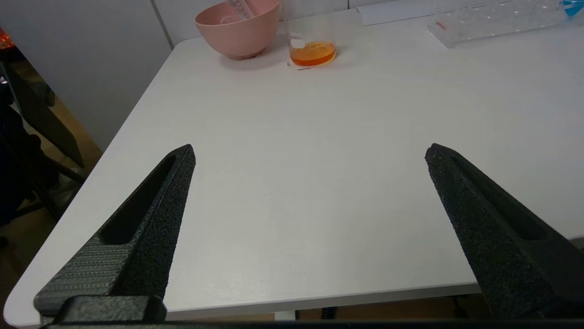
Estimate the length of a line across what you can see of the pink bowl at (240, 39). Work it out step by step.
Real size ≈ 12.8 cm
Edge pixels: (198, 29), (276, 29)
Size in pixels = 276 − 198 = 78 px
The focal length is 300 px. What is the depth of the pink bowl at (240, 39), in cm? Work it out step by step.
Distance from the camera = focal length × real size / size in pixels = 300 × 12.8 / 78 = 49.2 cm
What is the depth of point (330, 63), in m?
0.452
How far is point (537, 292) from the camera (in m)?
0.065
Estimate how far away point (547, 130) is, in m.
0.286
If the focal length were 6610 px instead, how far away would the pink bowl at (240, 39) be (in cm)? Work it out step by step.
Distance from the camera = focal length × real size / size in pixels = 6610 × 12.8 / 78 = 1084.7 cm
